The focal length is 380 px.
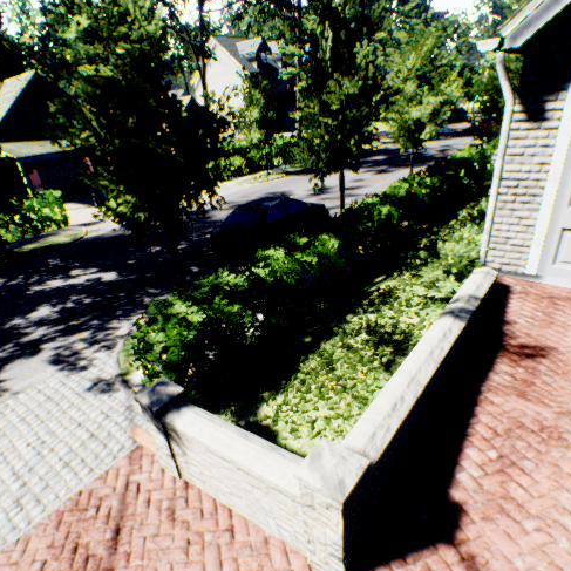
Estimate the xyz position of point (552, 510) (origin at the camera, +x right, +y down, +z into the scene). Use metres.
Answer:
(2.39, 2.03, 3.26)

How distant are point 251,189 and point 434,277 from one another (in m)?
18.5

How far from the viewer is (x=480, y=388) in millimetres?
4794

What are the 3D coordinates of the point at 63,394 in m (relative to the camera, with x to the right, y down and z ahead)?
(-4.23, 2.09, 6.88)

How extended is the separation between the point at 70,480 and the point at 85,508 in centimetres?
68

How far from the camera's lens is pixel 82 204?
24857 millimetres

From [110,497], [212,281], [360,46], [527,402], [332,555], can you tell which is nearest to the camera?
[332,555]

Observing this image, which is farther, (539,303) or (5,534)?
(539,303)

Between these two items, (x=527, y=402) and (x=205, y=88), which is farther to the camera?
(x=205, y=88)

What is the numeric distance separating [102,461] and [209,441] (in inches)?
106

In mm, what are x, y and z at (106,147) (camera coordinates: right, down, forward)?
(-3480, -2635, 7417)

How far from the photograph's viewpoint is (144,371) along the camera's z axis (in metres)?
6.07

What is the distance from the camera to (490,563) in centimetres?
304

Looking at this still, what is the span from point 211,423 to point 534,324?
5006mm

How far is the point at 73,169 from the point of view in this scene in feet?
92.9

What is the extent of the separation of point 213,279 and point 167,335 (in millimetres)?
1982

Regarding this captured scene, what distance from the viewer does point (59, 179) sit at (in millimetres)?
27649

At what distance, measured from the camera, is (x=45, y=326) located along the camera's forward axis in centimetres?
954

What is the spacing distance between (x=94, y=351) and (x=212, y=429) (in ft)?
18.3

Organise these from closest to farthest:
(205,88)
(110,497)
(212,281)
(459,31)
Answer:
1. (110,497)
2. (212,281)
3. (205,88)
4. (459,31)

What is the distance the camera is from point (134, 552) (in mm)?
3898

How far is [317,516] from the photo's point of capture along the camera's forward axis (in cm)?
299

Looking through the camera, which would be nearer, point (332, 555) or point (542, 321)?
point (332, 555)
